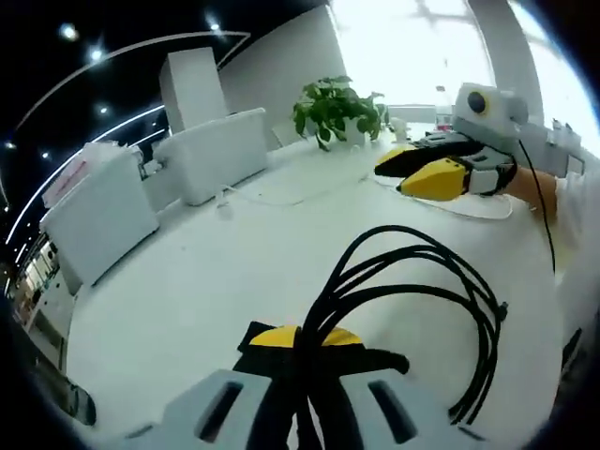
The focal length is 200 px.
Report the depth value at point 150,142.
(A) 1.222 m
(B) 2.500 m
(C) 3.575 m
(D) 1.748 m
(C)
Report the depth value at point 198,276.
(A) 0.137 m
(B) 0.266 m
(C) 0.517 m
(B)
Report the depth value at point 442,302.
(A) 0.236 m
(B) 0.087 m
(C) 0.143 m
(C)
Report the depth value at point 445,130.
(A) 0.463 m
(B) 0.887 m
(A)
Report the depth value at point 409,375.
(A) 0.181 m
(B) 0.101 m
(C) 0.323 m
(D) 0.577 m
(B)
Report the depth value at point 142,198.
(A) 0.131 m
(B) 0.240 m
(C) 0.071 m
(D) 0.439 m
(D)
